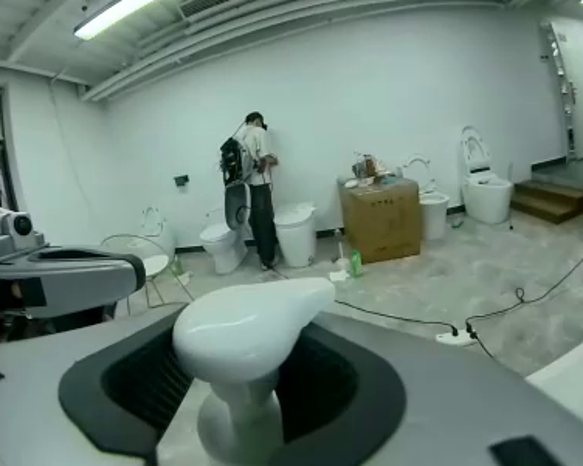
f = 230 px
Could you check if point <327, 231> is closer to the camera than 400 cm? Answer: yes
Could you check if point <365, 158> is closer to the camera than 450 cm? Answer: yes
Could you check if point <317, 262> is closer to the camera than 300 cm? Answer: yes
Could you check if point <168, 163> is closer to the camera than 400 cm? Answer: yes
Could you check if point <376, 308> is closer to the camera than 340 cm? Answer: yes
